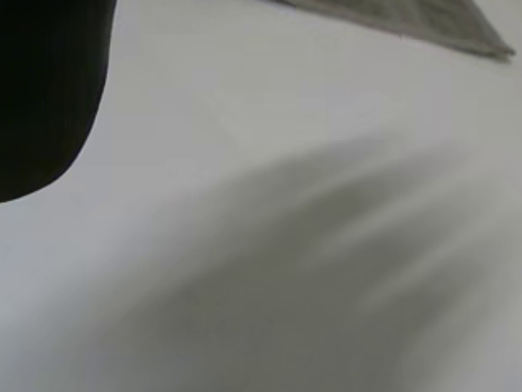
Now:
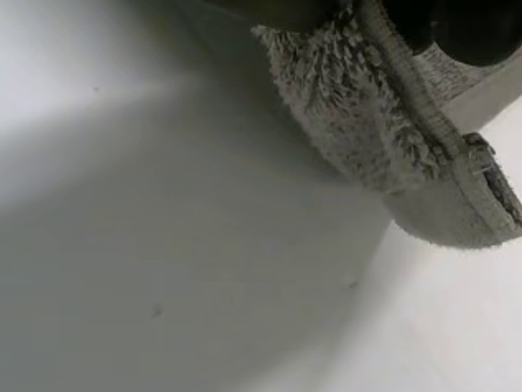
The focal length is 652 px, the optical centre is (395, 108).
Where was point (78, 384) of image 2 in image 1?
out of view
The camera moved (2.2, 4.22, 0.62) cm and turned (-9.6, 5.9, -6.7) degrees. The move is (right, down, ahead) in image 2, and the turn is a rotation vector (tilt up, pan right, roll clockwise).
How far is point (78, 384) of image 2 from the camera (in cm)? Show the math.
Same point in image 1: out of view, so can't triangulate
Depth by eye ≈ 14.1 cm
